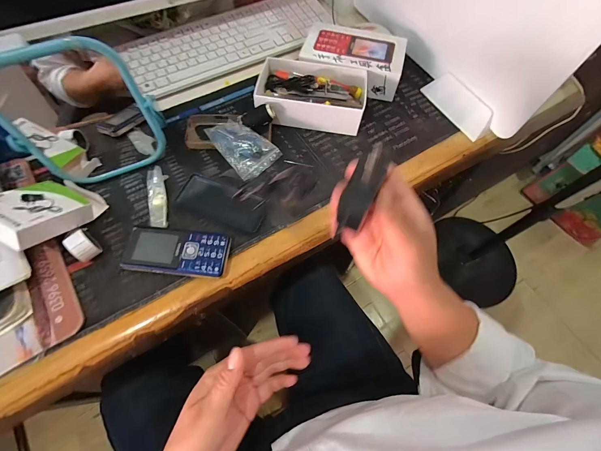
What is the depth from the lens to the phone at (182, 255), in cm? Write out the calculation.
Edge pixels: (124, 249), (228, 257)
Real span across the line of sight ≈ 13.3 cm
Span in the image = √((228 - 124)² + (257 - 249)²) = 104 px
Focal length ≈ 290 px
Depth = focal length · real span / span in the image = 290 · 13.3 / 104 = 37.1 cm
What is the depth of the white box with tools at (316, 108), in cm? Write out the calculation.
Edge pixels: (254, 89), (366, 104)
Real span across the line of sight ≈ 18.6 cm
Span in the image = √((366 - 254)² + (104 - 89)²) = 113 px
Depth = focal length · real span / span in the image = 290 · 18.6 / 113 = 47.7 cm
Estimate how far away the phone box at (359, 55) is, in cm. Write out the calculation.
Edge pixels: (301, 48), (402, 71)
Real span across the line of sight ≈ 18.5 cm
Span in the image = √((402 - 301)² + (71 - 48)²) = 104 px
Depth = focal length · real span / span in the image = 290 · 18.5 / 104 = 51.6 cm
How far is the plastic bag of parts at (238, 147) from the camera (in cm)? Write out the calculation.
Edge pixels: (218, 124), (260, 174)
Real span across the line of sight ≈ 10.0 cm
Span in the image = √((260 - 218)² + (174 - 124)²) = 65 px
Depth = focal length · real span / span in the image = 290 · 10.0 / 65 = 44.6 cm
